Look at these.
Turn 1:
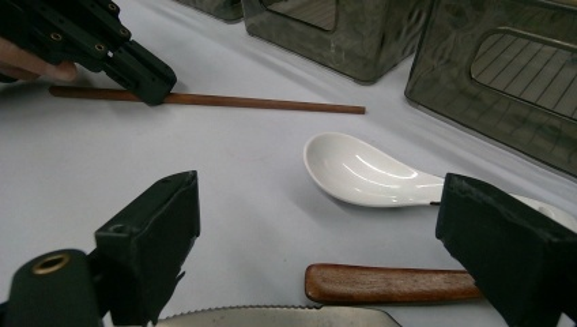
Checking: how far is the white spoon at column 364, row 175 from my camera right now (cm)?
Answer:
approx. 15.9 cm
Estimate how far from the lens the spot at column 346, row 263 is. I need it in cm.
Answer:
approx. 13.5 cm
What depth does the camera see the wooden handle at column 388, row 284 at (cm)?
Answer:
approx. 12.3 cm
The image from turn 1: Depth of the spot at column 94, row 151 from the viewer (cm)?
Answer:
approx. 19.7 cm
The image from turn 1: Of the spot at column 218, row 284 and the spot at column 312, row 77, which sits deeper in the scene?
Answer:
the spot at column 312, row 77
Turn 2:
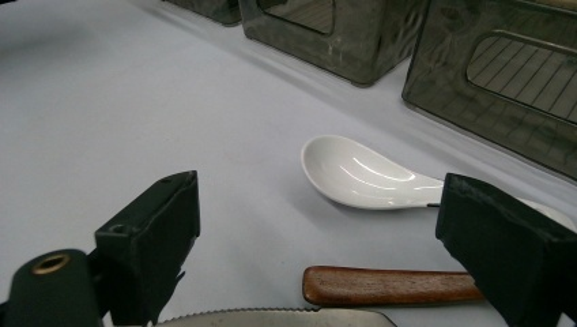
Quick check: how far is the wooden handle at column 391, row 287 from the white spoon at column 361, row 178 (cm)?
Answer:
approx. 5.7 cm
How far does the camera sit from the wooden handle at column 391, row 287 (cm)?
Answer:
approx. 12.3 cm
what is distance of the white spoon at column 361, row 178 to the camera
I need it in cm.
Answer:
approx. 16.0 cm
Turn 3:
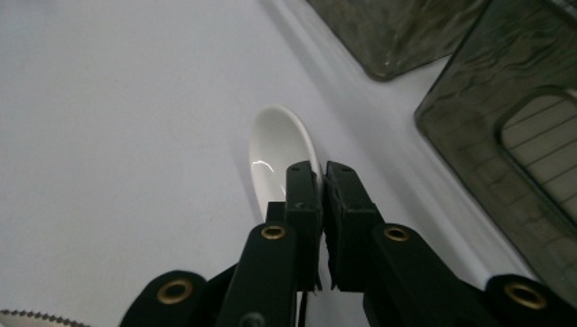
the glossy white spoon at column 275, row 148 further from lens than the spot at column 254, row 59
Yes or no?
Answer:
no
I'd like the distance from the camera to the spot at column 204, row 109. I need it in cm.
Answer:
approx. 15.9 cm
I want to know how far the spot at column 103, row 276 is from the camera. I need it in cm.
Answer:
approx. 12.0 cm
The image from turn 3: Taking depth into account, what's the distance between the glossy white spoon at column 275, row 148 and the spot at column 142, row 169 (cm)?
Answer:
approx. 6.6 cm
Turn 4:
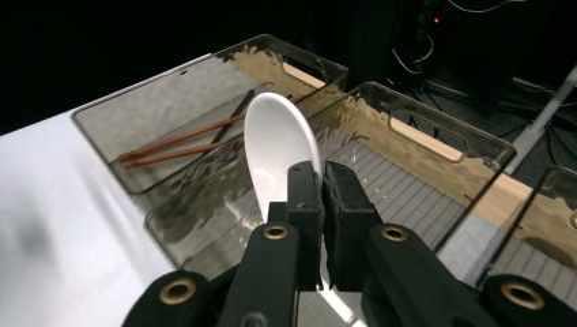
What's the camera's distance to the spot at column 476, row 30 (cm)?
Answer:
approx. 133.2 cm
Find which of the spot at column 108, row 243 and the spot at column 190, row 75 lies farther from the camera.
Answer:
the spot at column 190, row 75
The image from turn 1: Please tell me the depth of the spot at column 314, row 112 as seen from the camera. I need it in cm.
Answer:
approx. 20.8 cm
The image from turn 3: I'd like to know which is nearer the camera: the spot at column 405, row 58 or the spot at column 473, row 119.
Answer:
the spot at column 473, row 119
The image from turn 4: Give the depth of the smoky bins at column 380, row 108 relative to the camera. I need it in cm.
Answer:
approx. 32.5 cm
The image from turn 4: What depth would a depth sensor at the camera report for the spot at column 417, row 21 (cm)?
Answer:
approx. 137.6 cm
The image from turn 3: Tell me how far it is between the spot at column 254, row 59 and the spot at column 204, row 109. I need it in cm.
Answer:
approx. 4.4 cm
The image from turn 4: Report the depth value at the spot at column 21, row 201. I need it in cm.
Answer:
approx. 31.8 cm
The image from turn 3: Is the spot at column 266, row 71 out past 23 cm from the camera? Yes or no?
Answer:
no
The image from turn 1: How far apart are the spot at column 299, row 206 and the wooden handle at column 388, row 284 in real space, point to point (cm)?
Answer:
approx. 5.7 cm
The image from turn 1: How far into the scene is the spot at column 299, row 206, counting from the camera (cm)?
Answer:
approx. 15.7 cm
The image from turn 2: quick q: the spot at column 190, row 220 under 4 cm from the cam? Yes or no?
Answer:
no
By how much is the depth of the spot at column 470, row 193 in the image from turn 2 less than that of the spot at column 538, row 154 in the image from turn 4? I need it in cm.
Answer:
116.6 cm
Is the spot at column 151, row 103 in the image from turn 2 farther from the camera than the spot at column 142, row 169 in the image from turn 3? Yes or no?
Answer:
yes
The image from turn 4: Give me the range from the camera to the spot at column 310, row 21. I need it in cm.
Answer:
approx. 128.0 cm
